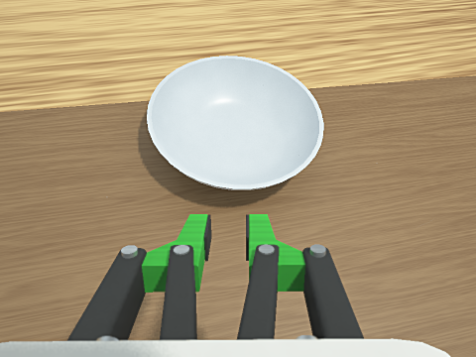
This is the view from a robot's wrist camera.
Q: Give me the side offset to the spot at column 416, row 234, measured from the fingertips. Give it in centimetres. Just the number. Positive means left.
A: -12.4
Q: what's the in-plane offset to the spot at column 454, row 353 from the tool tip's line
Give it in centimetres. Just the number. Use signs: + is left and down.
A: -12.8, 11.6
Q: The bowl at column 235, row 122 closer than 26 centimeters to the fingertips? True or false?
A: true
Q: What is the remaining forward travel for the fingers to reach the spot at column 416, row 234? Give it in centimetres. Just the number.
A: 11.5
Q: how far away is the spot at column 454, row 353 from the camera in this shot
Give it in centimetres. Just the number.
A: 24.0
Q: In this wrist-cam shot, should you move up or down to point straight at the spot at column 416, row 234?
A: down
